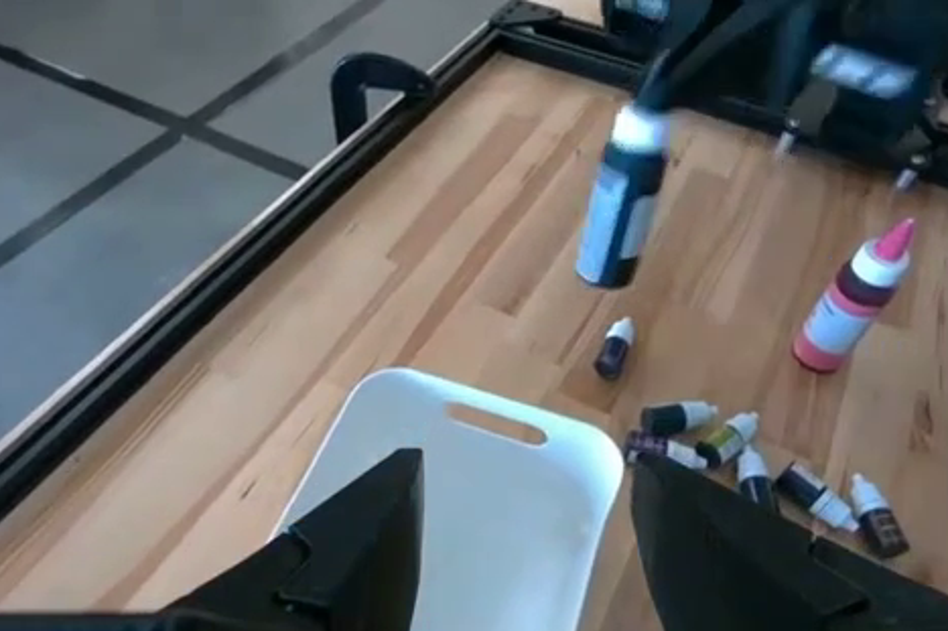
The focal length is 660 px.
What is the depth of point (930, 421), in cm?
43.7
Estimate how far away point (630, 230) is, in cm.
35.2
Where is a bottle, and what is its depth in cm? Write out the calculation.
Position in the image: (855, 297)
Edges: (804, 365), (912, 221)
Span in the image = sqrt((912 - 804)^2 + (365 - 221)^2) = 180 px
Physical span: about 11.4 cm
Depth = focal length * physical span / span in the image = 660 * 11.4 / 180 = 41.8 cm
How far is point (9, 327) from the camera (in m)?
1.604
